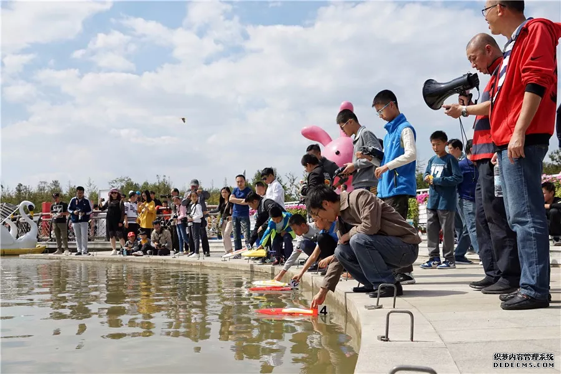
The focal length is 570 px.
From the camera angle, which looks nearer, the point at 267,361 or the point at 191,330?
the point at 267,361

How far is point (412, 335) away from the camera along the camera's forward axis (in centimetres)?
304

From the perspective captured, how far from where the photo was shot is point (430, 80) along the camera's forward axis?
5.28 metres

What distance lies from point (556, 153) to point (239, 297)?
35818 mm

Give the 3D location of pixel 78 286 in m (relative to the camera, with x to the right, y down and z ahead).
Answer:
(-2.95, 1.45, 8.27)

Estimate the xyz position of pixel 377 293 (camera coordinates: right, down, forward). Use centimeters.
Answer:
(78, 86, 458)

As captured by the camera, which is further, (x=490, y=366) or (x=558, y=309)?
(x=558, y=309)

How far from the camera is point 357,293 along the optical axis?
5.18 m

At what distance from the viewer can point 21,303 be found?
6.44 metres

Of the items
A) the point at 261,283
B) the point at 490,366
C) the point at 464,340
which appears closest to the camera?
the point at 490,366

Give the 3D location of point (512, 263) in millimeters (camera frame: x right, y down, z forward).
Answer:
(1890, 628, 4621)

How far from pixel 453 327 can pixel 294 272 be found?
4.48m

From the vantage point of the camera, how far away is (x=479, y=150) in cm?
499

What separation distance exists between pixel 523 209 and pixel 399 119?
238 cm

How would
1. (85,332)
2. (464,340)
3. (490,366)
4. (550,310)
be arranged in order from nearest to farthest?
(490,366) → (464,340) → (550,310) → (85,332)

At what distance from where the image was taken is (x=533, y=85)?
12.4ft

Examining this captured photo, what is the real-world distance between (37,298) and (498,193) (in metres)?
5.47

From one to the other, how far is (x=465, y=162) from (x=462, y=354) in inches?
232

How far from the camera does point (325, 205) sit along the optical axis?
15.8 ft

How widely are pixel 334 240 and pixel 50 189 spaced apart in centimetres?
3796

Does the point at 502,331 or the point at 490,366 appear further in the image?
the point at 502,331

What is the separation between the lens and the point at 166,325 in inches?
189

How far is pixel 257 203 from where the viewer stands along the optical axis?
33.8ft
